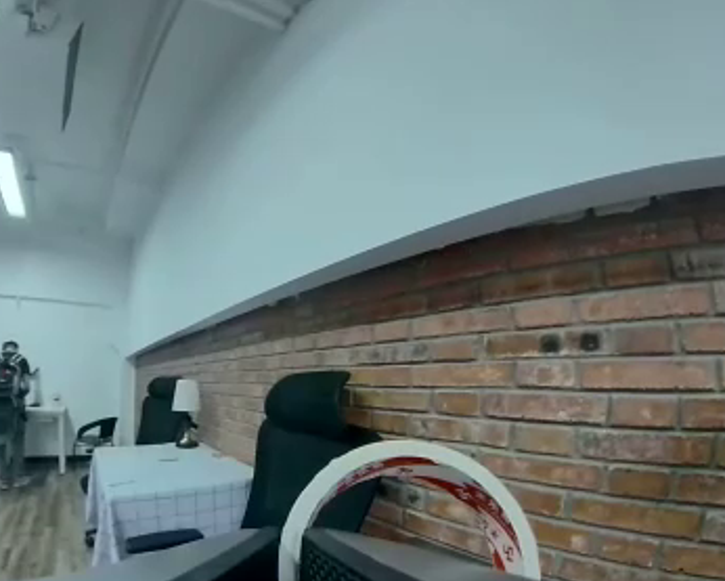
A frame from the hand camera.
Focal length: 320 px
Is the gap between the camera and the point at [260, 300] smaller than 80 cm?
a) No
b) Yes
a) No

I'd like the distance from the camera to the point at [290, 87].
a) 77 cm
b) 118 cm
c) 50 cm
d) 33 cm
b) 118 cm

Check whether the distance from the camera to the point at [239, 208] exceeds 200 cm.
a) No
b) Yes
a) No

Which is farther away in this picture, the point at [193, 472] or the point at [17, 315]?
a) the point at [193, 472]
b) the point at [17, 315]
b) the point at [17, 315]

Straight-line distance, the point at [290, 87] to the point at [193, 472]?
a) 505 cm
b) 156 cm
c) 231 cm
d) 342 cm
b) 156 cm

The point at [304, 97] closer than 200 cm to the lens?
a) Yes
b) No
a) Yes

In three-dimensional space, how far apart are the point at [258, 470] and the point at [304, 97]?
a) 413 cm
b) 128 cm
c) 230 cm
b) 128 cm

